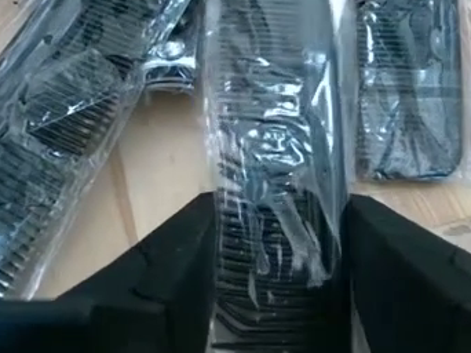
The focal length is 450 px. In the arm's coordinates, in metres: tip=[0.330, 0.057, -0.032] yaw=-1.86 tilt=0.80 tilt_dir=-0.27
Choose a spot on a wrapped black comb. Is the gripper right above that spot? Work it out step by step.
Wrapped black comb: at (271, 145)
Where the gripper would land: (281, 209)
Error right in the picture ≈ -0.004 m
Error up in the picture ≈ 0.008 m
Picture right, in the arm's axes = (cos(yaw), sin(yaw)) = (cos(-1.86), sin(-1.86)) = (-0.285, -0.958)
Picture up, in the arm's axes = (-sin(yaw), cos(yaw)) = (0.958, -0.285)
Move = error right × picture right + error up × picture up = -0.004 × (-0.285, -0.958) + 0.008 × (0.958, -0.285) = (0.009, 0.002) m
New position = tip + move = (0.330, 0.057) + (0.009, 0.002) = (0.339, 0.059) m
Length of the move = √(0.009² + 0.002²) = 0.009 m
Lined up (within 0.02 m)? 0.009 < 0.02, so yes
